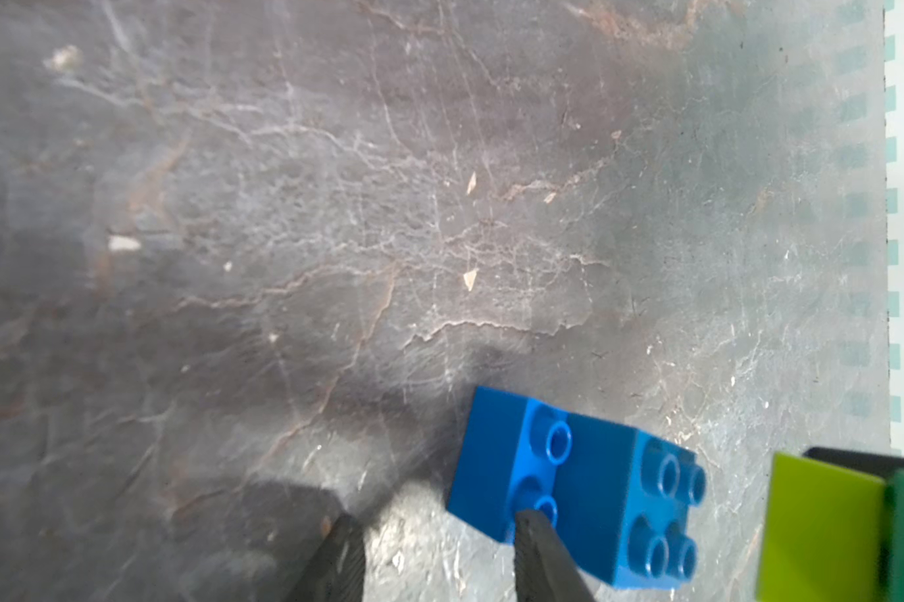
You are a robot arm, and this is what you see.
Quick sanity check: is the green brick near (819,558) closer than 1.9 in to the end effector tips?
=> No.
